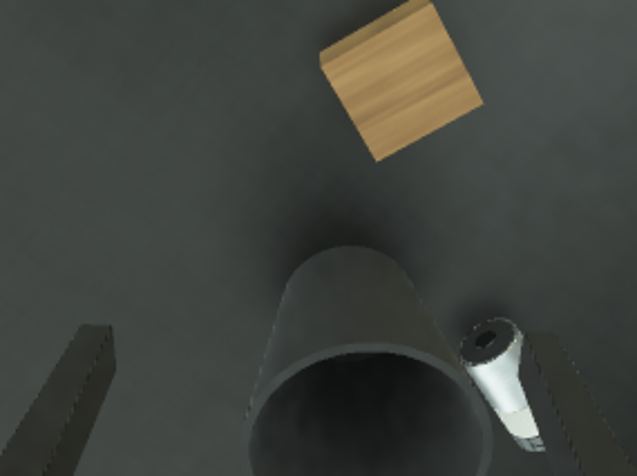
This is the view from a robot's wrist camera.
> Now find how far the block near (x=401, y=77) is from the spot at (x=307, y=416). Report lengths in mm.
approximately 128 mm
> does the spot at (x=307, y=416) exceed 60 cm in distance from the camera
no
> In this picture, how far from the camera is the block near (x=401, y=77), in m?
approximately 0.262 m
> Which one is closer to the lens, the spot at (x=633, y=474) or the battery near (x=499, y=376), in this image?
the spot at (x=633, y=474)
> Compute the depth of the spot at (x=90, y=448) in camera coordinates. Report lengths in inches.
approximately 13.8 in
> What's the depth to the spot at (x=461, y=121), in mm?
approximately 293 mm
